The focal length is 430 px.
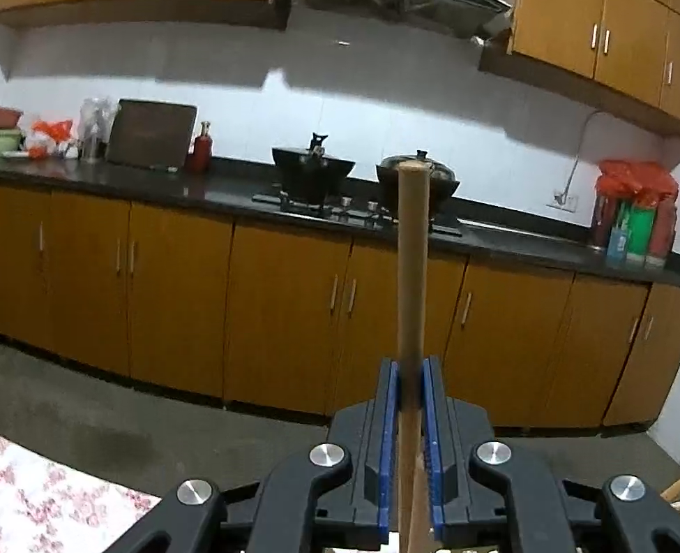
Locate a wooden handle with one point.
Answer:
(412, 297)

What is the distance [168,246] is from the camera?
1359mm

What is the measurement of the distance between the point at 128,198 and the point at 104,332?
513 millimetres

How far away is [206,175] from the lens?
5.833 feet

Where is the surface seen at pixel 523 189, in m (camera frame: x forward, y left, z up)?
(1.862, -0.854, 0.410)

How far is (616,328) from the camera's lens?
4.711ft

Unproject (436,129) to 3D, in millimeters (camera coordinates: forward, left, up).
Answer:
(1801, -415, 654)

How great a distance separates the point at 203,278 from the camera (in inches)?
54.66

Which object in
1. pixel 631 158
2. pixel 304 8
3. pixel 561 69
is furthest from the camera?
pixel 631 158

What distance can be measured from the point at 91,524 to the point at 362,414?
388 millimetres

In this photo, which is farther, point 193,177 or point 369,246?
point 193,177

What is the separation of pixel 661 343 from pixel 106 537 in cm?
196.3

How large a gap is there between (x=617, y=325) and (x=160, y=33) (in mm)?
2407

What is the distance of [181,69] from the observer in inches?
68.40

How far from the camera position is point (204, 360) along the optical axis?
1478 millimetres

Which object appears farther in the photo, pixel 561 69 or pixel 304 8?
pixel 304 8

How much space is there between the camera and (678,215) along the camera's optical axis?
1639 millimetres

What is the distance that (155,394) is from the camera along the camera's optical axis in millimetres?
1544
